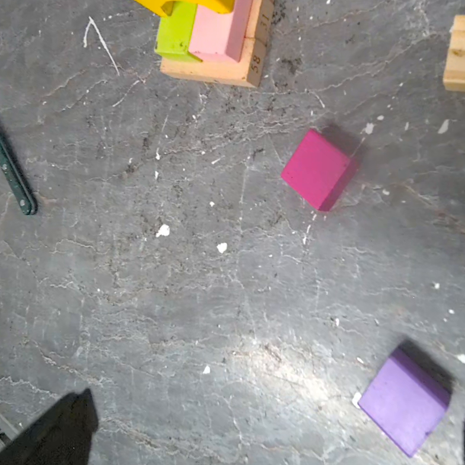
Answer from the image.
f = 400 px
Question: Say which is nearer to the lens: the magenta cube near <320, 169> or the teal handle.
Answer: magenta cube

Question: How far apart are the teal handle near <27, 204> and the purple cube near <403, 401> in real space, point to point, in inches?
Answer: 13.2

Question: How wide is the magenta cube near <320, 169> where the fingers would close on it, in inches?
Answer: 1.3

